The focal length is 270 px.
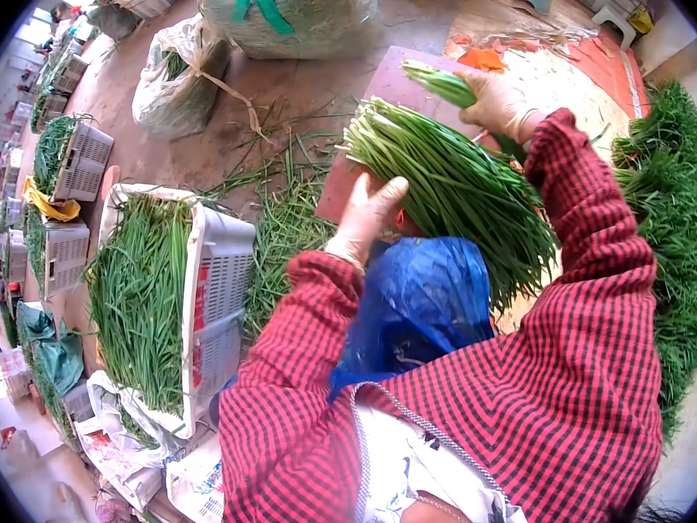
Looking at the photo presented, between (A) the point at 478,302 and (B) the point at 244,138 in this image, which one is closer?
(A) the point at 478,302

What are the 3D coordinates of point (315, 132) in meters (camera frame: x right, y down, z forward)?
(-0.110, -0.429, 0.811)

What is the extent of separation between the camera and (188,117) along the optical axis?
0.764 m

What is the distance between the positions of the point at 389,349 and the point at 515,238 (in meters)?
0.287

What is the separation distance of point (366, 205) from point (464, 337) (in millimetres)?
225

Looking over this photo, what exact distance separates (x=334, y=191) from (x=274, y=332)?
0.301 meters

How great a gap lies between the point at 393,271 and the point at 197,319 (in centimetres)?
48.3

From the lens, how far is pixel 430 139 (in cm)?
36.1

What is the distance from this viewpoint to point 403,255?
0.363 m

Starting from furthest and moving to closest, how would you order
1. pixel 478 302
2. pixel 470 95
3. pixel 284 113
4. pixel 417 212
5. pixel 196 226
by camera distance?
pixel 284 113, pixel 196 226, pixel 417 212, pixel 478 302, pixel 470 95

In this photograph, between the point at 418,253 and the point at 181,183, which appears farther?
the point at 181,183

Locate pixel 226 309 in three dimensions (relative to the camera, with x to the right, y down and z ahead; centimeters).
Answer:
(-35.4, 13.8, 71.1)

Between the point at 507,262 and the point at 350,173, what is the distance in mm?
330

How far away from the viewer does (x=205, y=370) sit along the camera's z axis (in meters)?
0.621

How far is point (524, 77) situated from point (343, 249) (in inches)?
39.57

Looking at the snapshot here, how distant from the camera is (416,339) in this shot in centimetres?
34.2

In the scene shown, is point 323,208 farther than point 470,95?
Yes

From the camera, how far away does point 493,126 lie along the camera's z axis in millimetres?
246

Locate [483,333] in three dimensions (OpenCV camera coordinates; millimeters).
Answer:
(187, 100, 328)

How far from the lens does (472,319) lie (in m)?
0.330

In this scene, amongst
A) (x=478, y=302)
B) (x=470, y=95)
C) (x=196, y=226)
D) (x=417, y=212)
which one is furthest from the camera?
(x=196, y=226)

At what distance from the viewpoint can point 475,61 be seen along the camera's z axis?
2.256 ft

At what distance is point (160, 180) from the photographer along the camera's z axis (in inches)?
37.28
